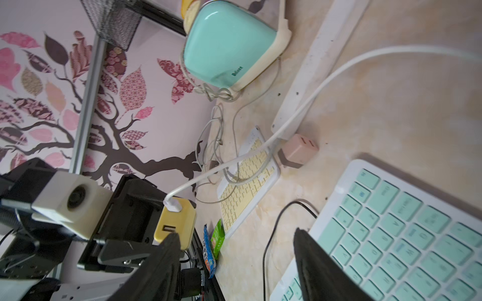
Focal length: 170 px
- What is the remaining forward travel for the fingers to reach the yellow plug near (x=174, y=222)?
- It's 5.3 centimeters.
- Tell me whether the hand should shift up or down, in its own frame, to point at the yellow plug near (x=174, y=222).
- To aim directly at the yellow plug near (x=174, y=222), the end effector must shift, in its own frame, down.
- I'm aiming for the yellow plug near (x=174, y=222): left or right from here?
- From what I can see, left.
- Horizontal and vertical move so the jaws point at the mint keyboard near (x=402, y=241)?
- The offset is 15.3 centimeters to the right and 5.6 centimeters down.
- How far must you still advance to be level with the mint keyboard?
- Around 4.0 centimeters forward.
